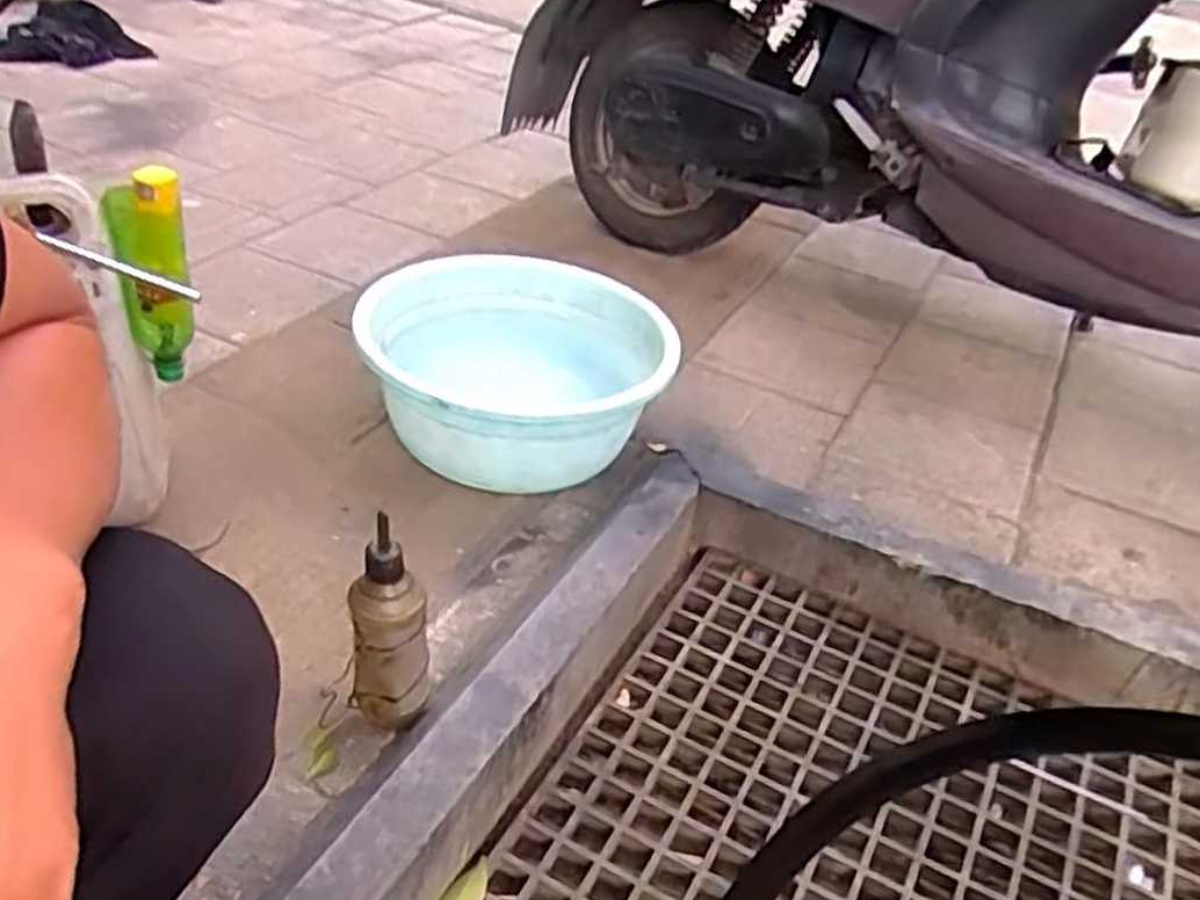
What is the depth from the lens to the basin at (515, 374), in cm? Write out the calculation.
Opposite edges: (355, 347), (681, 347)
Real span parallel to the image plane: about 39.7 cm
Apparent span = 681 - 355 = 326 px
Focal length: about 920 px
Depth = focal length * real span / apparent span = 920 * 39.7 / 326 = 112.0 cm
